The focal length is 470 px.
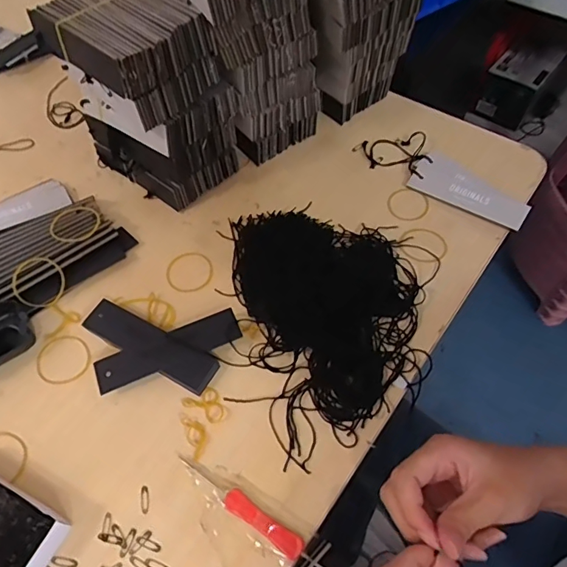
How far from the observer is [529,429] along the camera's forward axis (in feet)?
3.70

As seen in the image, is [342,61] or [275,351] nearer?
[275,351]

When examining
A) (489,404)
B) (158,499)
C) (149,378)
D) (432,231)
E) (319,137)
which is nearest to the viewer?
(158,499)

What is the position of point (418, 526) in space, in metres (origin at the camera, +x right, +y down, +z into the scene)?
(0.082, 0.147, 0.281)

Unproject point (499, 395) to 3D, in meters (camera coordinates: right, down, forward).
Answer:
(0.530, 0.276, 1.144)

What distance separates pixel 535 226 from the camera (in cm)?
107.8

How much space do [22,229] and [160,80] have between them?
0.717 ft

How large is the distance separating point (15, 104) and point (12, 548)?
540mm

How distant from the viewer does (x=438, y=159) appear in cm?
52.8

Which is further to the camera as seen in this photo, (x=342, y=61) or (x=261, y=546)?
(x=342, y=61)

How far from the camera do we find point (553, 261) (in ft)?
3.57

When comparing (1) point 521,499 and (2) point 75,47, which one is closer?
(1) point 521,499

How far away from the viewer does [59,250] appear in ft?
1.48

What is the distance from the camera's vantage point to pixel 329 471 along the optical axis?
360 mm

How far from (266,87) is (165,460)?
37.0 cm

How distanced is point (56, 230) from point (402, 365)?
0.36 m

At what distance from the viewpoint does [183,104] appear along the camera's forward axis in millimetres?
426

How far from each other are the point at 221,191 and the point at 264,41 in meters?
0.16

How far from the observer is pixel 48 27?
1.290 feet

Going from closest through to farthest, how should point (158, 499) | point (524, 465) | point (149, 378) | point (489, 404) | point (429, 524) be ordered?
point (429, 524), point (524, 465), point (158, 499), point (149, 378), point (489, 404)

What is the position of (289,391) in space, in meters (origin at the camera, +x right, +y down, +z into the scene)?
(0.005, 0.091, 0.393)

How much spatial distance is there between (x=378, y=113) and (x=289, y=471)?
44.9 cm

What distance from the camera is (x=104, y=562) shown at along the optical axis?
329 mm
